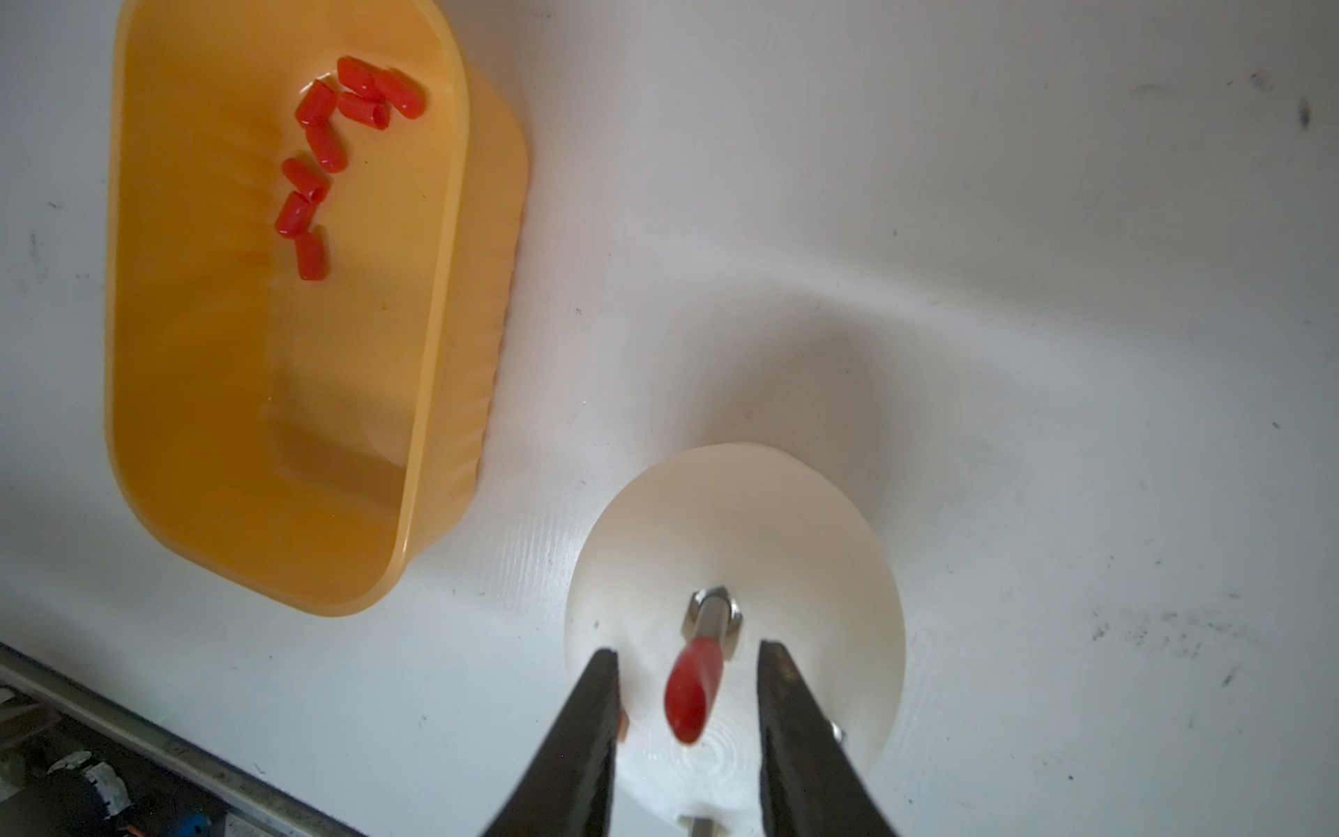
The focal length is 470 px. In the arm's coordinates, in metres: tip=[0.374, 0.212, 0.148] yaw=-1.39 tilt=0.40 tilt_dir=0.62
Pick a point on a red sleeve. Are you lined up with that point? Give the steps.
Red sleeve: at (688, 688)
Spot straight below the gripper: (683, 676)
Offset right in the picture ≈ 0.002 m
Offset up in the picture ≈ 0.003 m
Picture right, in the arm's axes = (cos(yaw), sin(yaw)) = (cos(-1.39), sin(-1.39)) = (0.180, -0.984)
Picture up, in the arm's axes = (-sin(yaw), cos(yaw)) = (0.984, 0.180)
Move = offset right * picture right + offset up * picture up = 0.002 * (0.180, -0.984) + 0.003 * (0.984, 0.180) = (0.003, -0.001) m
New position = tip + move = (0.374, 0.212) + (0.003, -0.001) = (0.377, 0.211) m
Length of the move = sqrt(0.003^2 + (-0.001)^2) = 0.003 m
Lined up (within 0.02 m)? 0.003 < 0.02, so yes
